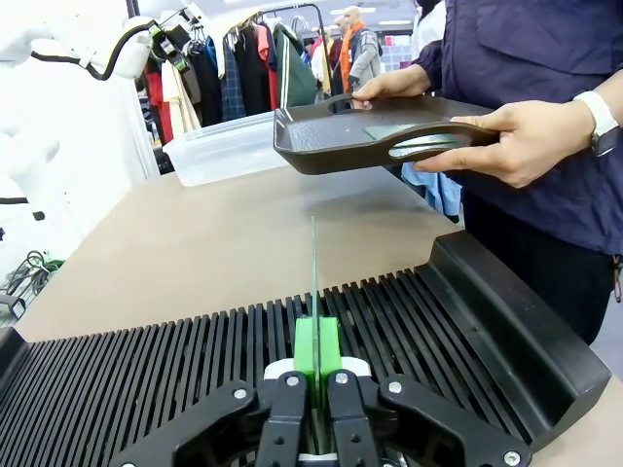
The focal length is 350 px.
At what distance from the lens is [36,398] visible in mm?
202

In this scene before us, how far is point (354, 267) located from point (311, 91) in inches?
64.40

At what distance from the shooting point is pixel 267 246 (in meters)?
0.42

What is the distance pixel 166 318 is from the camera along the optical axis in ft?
1.05

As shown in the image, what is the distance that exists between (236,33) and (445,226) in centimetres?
179.9

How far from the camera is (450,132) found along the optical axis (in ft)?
0.99

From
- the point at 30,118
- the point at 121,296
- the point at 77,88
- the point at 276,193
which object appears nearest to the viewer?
the point at 121,296

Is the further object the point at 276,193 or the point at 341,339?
the point at 276,193

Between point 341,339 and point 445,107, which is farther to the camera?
point 445,107

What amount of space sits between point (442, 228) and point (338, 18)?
135.27 inches

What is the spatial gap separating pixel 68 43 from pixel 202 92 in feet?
3.81

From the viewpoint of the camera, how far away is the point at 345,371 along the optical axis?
0.11m

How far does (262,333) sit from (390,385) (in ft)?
0.53

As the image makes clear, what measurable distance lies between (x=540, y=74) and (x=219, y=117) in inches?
71.28

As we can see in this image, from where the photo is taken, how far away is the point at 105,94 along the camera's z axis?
157.0 centimetres

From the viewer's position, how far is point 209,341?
251 mm

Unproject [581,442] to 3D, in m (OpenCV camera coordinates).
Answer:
(0.154, 0.115, 0.133)

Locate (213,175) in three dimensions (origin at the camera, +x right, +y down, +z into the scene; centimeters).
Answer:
(-21.4, -14.3, 73.0)

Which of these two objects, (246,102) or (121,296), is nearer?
(121,296)

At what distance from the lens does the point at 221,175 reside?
2.410 feet

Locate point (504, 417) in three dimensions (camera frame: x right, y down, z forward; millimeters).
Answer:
(103, 94, 152)

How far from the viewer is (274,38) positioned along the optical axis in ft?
5.51

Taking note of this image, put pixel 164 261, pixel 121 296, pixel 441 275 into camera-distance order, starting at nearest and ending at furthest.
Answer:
pixel 441 275 < pixel 121 296 < pixel 164 261
